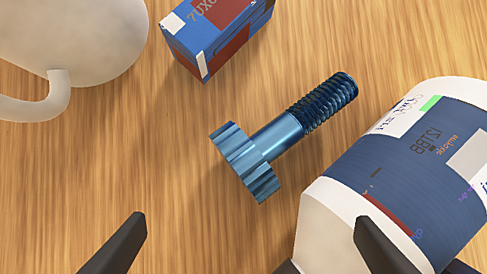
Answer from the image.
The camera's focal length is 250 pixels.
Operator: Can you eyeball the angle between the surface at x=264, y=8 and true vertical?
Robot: 0 degrees
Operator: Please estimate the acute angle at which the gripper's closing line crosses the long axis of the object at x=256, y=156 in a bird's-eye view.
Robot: 37 degrees
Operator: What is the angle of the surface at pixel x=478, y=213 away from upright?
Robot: 65 degrees
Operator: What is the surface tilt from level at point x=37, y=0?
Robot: 89 degrees
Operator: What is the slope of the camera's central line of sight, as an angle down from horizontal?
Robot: 81 degrees
